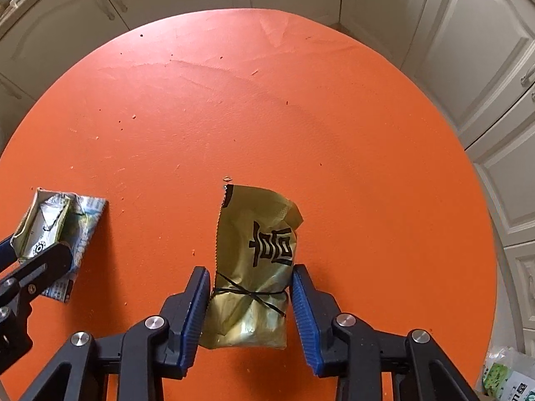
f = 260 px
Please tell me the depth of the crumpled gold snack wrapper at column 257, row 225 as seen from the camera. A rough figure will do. Approx. 0.11 m
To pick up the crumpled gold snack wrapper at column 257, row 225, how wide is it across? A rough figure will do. Approx. 0.03 m
